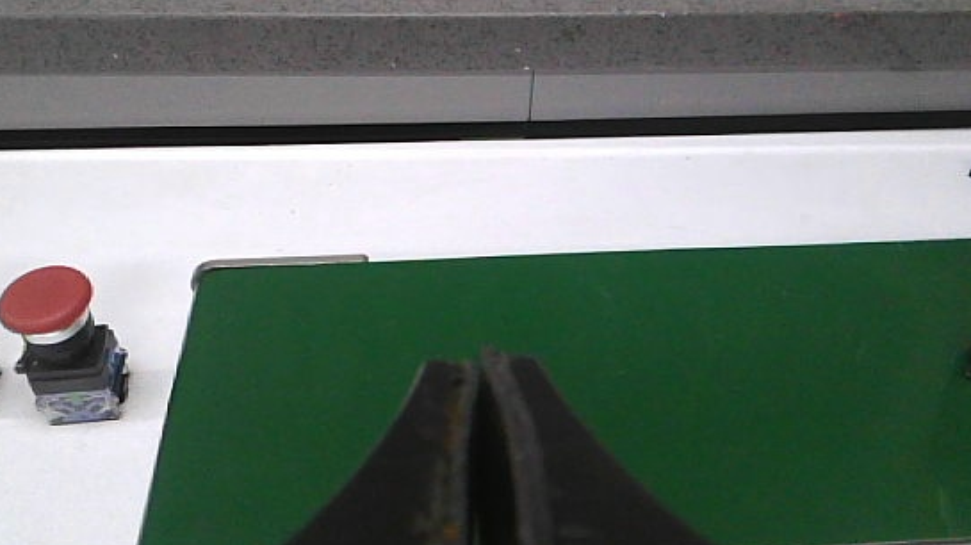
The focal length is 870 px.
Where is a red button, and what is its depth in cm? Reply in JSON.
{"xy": [47, 300], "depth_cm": 38.1}
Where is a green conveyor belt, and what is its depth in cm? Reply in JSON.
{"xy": [783, 389], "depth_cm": 35.7}
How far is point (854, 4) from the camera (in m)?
0.540
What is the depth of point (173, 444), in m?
0.335
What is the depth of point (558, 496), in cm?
7.8
